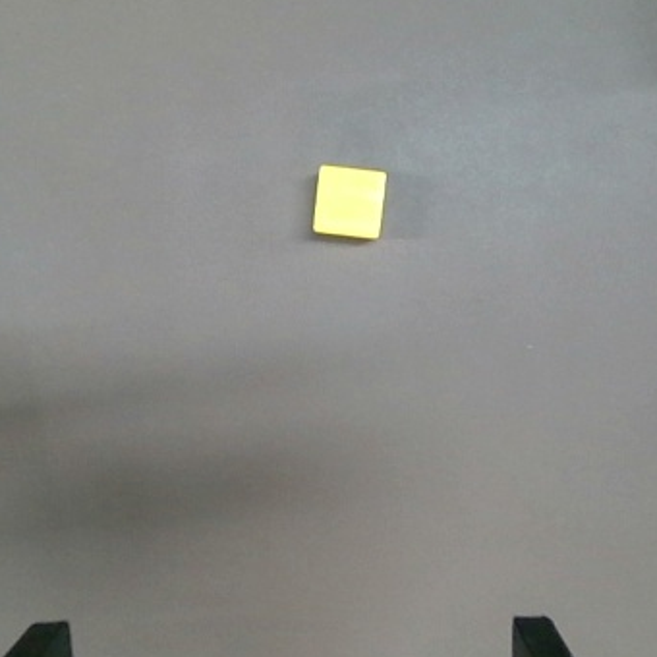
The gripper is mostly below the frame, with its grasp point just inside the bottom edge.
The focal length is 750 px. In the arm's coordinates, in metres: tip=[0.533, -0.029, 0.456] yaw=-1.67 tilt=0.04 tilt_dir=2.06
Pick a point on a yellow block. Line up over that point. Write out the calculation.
Yellow block: at (350, 201)
Where the gripper would land: (341, 357)
Error right in the image ≈ 0.009 m
Error up in the image ≈ 0.123 m
Image right, in the arm's axes = (cos(yaw), sin(yaw)) = (cos(-1.67), sin(-1.67)) = (-0.099, -0.995)
Image up, in the arm's axes = (-sin(yaw), cos(yaw)) = (0.995, -0.099)
Move = error right * image right + error up * image up = 0.009 * (-0.099, -0.995) + 0.123 * (0.995, -0.099) = (0.121, -0.021) m
Goal = tip + move = (0.533, -0.029) + (0.121, -0.021) = (0.654, -0.050) m
Distance to move = sqrt(0.121^2 + (-0.021)^2) = 0.123 m
Lined up already (within 0.02 m)? 0.123 >= 0.02, so no
